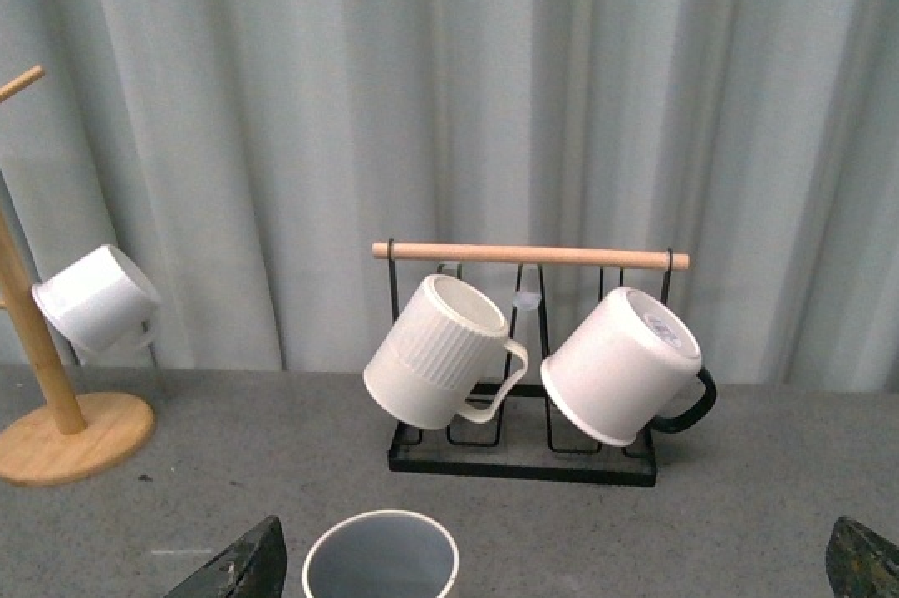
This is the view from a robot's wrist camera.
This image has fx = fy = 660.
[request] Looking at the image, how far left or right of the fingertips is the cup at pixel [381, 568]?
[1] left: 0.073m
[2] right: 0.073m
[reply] 1
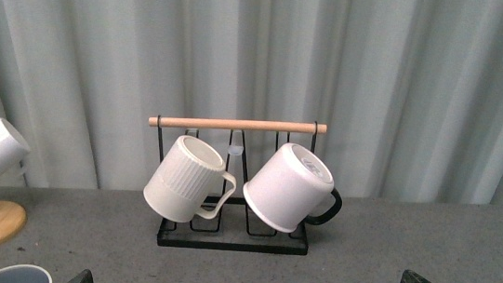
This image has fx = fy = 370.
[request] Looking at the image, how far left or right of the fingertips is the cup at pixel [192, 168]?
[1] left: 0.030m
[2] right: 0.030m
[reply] 1
